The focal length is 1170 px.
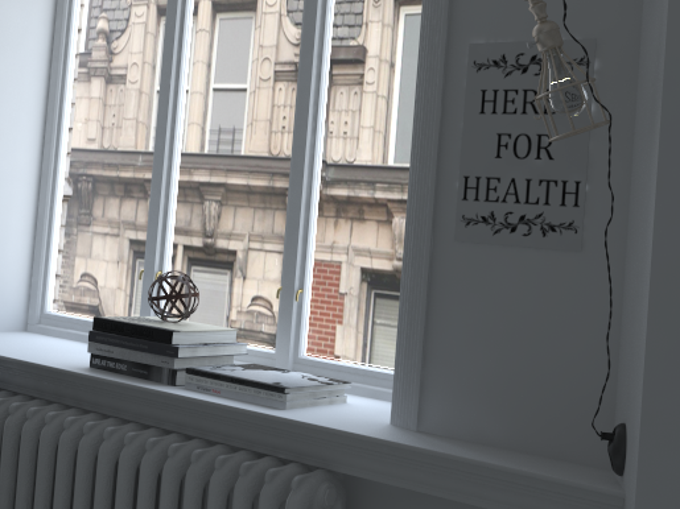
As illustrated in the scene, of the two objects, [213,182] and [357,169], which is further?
[213,182]

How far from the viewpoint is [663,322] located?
216 cm

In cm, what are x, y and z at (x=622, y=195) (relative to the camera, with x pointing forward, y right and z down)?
(248, 59, -12)

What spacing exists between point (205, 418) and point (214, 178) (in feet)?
3.04

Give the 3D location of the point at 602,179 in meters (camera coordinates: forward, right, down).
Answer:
(2.51, 0.55, -0.16)

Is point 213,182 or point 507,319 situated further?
point 213,182

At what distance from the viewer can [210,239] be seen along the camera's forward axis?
11.9 feet

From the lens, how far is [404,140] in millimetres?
3222

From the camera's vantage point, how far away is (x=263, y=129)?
11.5 feet

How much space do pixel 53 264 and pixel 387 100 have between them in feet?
4.80

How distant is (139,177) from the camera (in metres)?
3.82

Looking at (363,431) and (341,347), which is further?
(341,347)

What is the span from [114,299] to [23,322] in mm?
410

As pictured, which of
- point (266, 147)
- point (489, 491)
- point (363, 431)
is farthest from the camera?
point (266, 147)

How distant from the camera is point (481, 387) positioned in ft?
8.75

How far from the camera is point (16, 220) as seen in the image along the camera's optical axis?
3990mm

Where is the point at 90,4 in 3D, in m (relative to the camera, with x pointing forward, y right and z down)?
(3.99, -0.87, -0.87)

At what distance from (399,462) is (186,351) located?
754 millimetres

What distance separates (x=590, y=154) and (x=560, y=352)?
0.43 m

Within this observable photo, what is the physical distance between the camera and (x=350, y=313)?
10.9ft

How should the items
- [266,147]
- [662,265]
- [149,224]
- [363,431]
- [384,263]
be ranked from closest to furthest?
[662,265] → [363,431] → [384,263] → [266,147] → [149,224]

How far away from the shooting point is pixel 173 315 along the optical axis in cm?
339

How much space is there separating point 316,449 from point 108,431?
1.98 ft
